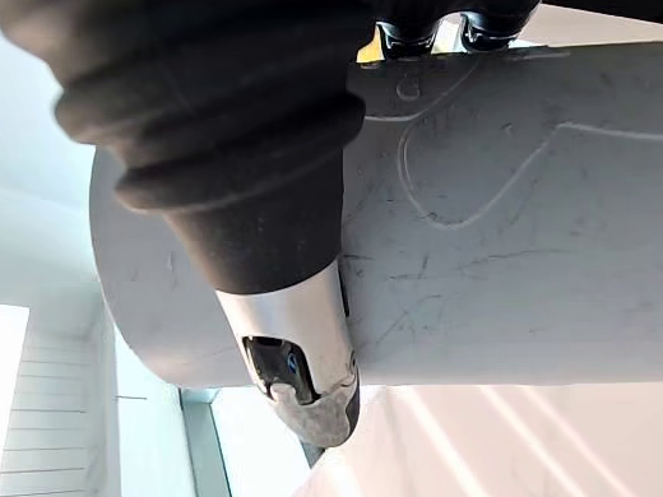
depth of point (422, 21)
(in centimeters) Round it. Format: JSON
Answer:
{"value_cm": 9}
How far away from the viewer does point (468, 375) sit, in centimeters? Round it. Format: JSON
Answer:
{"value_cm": 9}
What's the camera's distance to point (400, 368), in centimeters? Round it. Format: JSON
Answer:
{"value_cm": 9}
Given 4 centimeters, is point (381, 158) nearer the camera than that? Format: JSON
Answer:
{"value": false}
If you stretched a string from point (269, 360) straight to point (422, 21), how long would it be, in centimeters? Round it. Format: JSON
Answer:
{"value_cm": 8}
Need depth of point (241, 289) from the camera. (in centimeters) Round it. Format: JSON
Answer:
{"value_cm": 6}
